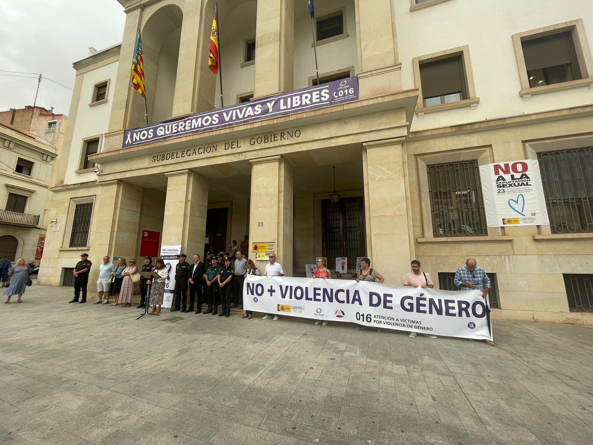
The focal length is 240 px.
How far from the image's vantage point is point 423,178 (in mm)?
8484

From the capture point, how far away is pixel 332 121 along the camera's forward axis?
8.06m

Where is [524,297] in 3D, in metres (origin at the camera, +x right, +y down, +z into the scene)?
(6.62, 2.19, 7.08)

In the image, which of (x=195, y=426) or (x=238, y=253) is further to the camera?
(x=238, y=253)

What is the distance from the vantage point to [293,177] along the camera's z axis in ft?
35.6

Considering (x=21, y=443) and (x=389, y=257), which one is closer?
(x=21, y=443)

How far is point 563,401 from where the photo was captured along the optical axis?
9.86ft

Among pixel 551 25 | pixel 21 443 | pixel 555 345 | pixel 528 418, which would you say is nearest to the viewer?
pixel 21 443

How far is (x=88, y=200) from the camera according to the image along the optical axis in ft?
45.9

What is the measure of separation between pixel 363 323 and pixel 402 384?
2592 mm

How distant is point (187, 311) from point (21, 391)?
5028 mm

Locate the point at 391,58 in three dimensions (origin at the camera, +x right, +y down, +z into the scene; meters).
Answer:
(3.10, -5.34, 7.93)

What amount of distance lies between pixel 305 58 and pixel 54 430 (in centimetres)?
1445

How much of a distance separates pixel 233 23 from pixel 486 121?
13.7 m

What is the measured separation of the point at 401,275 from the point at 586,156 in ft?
22.5

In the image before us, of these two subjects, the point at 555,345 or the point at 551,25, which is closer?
the point at 555,345

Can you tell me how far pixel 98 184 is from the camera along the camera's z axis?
13531 mm

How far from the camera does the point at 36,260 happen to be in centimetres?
2588

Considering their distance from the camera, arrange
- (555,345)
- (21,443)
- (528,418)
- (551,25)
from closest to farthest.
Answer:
1. (21,443)
2. (528,418)
3. (555,345)
4. (551,25)

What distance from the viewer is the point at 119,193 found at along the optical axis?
11352 millimetres

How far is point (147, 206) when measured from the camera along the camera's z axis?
12906mm

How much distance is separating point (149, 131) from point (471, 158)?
12.8 meters

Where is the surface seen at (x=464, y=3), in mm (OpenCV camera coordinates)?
(6255, -8180, 9109)
